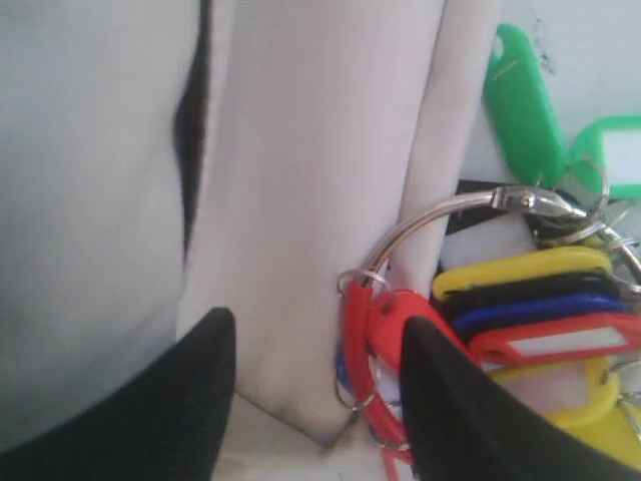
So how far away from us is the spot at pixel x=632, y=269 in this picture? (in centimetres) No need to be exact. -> 12
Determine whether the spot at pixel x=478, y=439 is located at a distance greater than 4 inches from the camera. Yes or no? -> no
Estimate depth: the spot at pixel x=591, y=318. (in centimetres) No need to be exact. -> 12
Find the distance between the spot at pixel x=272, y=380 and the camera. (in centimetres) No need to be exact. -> 16
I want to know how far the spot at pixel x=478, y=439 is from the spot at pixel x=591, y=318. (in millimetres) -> 70
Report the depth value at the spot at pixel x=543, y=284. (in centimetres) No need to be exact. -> 13
